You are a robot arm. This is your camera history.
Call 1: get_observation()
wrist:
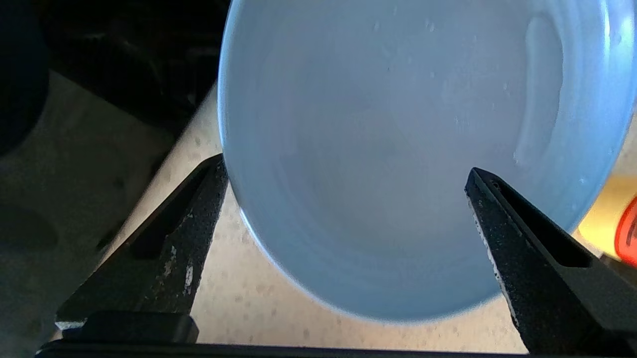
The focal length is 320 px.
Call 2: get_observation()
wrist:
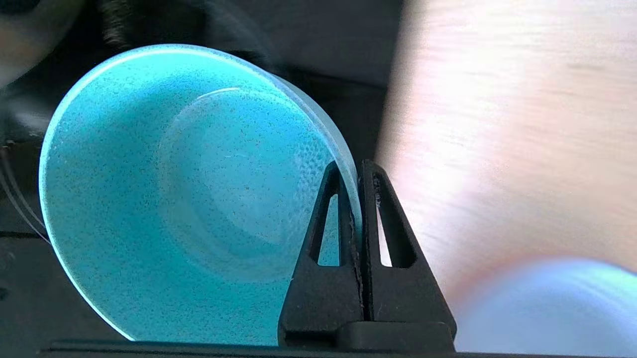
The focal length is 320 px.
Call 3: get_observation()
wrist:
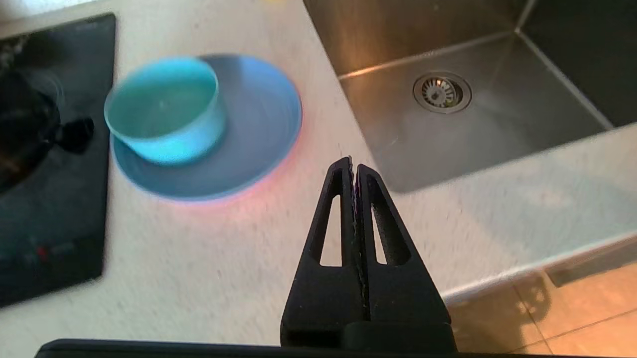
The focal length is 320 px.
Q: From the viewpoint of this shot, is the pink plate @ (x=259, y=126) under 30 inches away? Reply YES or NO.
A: YES
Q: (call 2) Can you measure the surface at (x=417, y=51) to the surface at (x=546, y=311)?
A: Around 7.6 inches
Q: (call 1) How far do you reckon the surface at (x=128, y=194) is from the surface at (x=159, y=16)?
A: Around 2.6 inches
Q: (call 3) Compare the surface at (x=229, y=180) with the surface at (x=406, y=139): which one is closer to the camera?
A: The surface at (x=229, y=180)
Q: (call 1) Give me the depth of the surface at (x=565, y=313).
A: Around 2.8 inches
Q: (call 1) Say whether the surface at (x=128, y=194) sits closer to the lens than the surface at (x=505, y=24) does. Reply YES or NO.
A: YES
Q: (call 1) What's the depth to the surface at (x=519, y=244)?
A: Around 3.5 inches
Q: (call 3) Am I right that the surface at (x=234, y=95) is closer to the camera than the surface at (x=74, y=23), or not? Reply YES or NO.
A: YES
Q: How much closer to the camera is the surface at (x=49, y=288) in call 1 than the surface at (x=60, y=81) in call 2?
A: 3.3 inches
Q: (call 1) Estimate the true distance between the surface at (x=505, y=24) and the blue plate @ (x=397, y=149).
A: Around 3.2 inches
